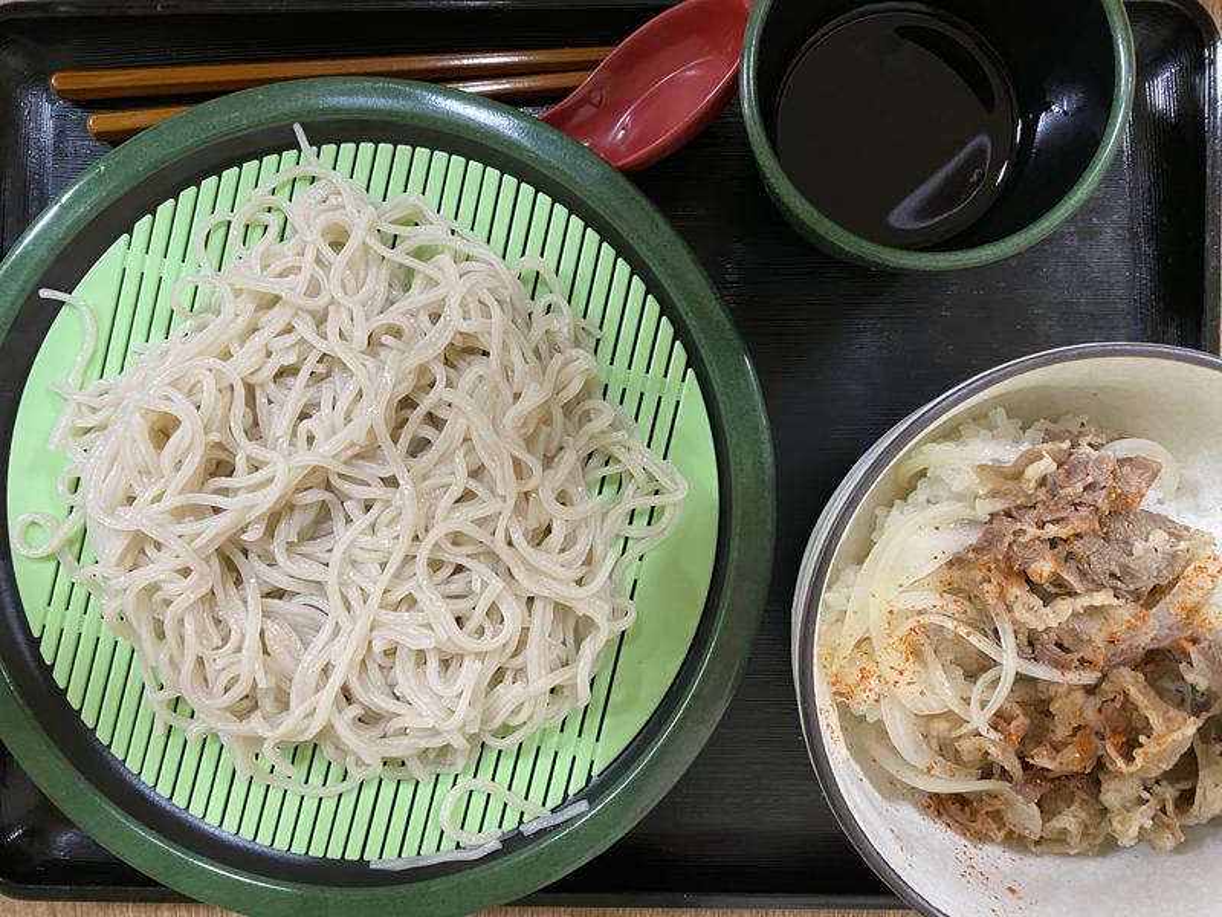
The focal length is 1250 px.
The longest measurement of the wooden chopstick at column 303, row 69 is around two hundred five millimetres.
The true width of the soba noodles is two hundred nineteen millimetres.
From the wooden chopstick at column 303, row 69 to the soba noodles at column 358, row 492 it is one hundred sixty-two millimetres.
